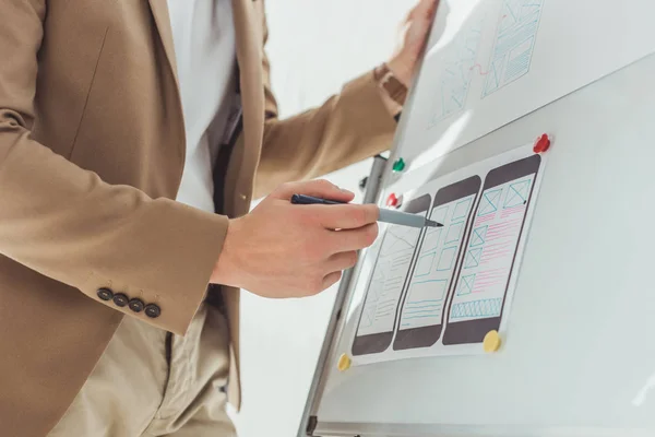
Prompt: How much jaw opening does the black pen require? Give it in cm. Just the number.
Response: 1.0

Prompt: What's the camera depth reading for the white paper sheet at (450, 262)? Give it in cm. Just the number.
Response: 94.2

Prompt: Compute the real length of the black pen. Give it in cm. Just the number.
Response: 14.4

